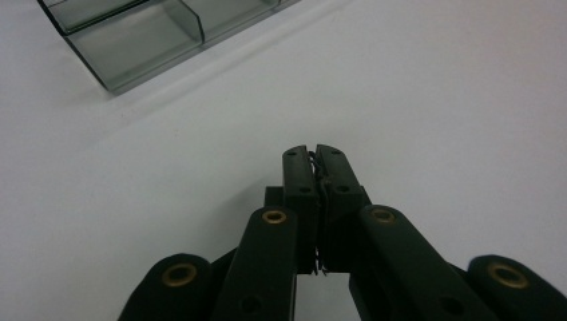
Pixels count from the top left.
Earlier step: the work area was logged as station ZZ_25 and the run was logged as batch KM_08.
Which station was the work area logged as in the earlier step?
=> The work area was logged as station ZZ_25.
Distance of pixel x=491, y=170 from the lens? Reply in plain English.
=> Depth: 14.5 centimeters.
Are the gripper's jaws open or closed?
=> The gripper's jaws are closed, or very nearly so.
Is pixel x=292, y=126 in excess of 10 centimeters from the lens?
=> Yes
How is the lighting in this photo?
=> Rather dim, with soft shadows.
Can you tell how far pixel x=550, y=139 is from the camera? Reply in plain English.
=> I'd estimate 15.3 centimeters.
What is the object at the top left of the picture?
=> It is a see-through grey plastic tray with dividers.
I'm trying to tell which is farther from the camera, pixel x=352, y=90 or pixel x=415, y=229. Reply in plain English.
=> Pixel x=352, y=90 is the farther one.
